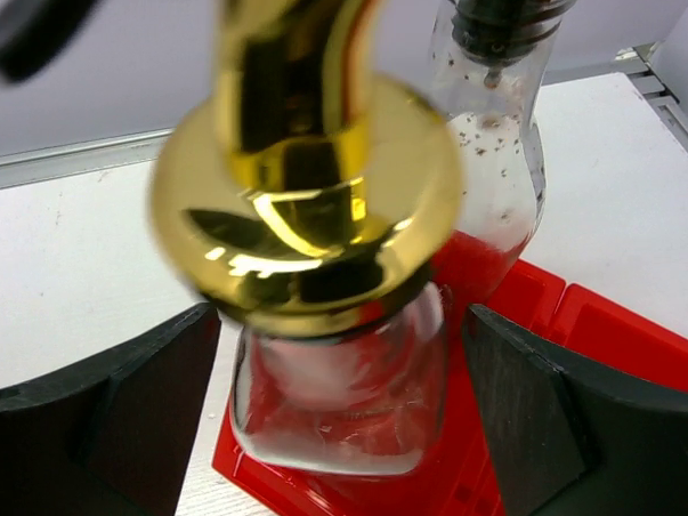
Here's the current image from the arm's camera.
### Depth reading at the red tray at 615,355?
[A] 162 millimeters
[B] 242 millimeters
[B]

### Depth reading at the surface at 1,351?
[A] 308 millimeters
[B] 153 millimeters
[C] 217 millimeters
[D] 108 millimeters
[A]

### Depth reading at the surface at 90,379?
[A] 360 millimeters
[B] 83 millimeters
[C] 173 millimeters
[B]

